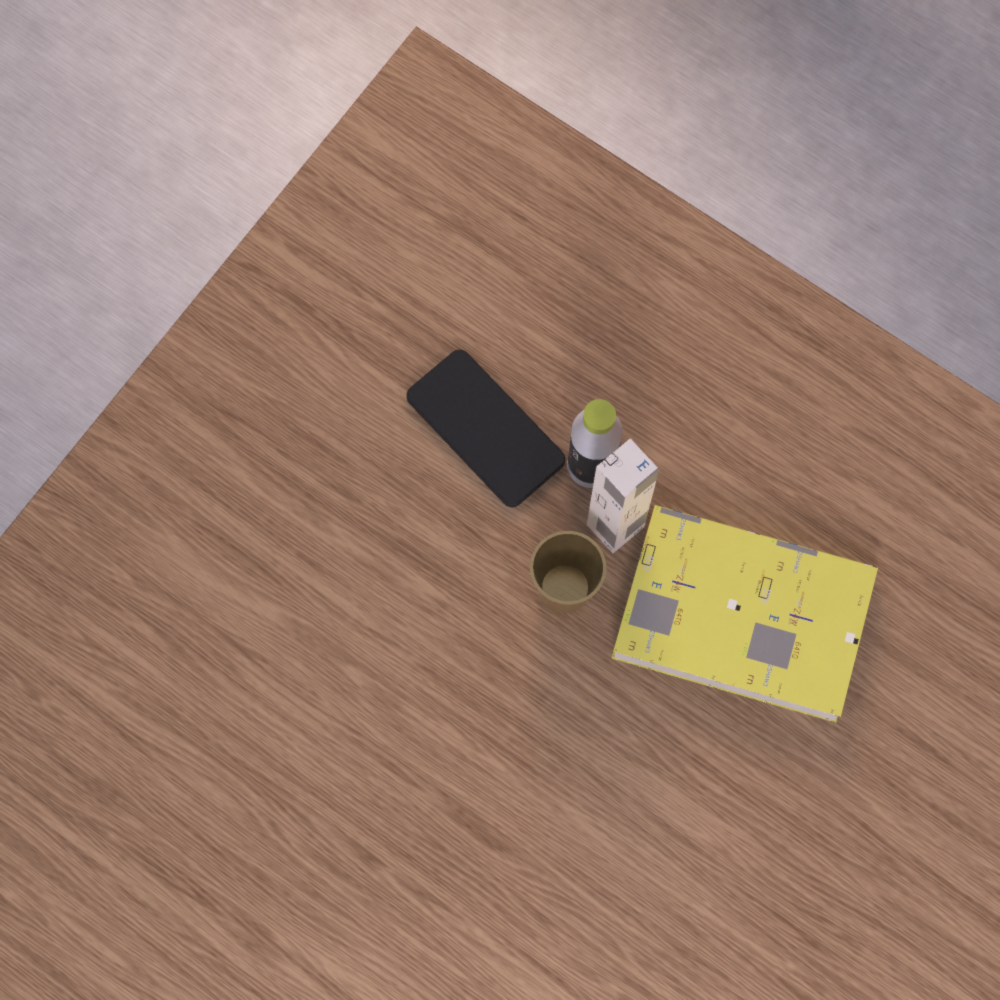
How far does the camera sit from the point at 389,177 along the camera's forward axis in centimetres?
230.4

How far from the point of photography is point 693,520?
2171 mm

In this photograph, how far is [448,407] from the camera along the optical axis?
222.3 cm

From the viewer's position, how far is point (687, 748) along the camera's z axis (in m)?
2.13

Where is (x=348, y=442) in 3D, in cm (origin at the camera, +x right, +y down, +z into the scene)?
(-14.8, -5.6, 222.0)

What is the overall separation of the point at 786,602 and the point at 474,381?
37.5 cm

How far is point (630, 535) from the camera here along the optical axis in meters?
2.18

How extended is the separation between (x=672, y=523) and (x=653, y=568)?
1.92 inches

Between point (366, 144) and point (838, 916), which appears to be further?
point (366, 144)

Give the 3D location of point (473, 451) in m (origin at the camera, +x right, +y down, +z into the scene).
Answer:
(-0.026, -0.047, 2.210)

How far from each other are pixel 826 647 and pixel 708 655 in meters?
0.11

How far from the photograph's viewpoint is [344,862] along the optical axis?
2.10 meters

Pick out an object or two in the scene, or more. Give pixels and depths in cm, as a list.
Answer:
- box [621,495]: 202.0 cm
- cup [567,570]: 218.0 cm

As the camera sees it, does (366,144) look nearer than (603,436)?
No

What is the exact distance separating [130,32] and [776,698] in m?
1.67

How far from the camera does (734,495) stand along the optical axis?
2.21 m

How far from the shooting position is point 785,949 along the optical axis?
6.825 feet
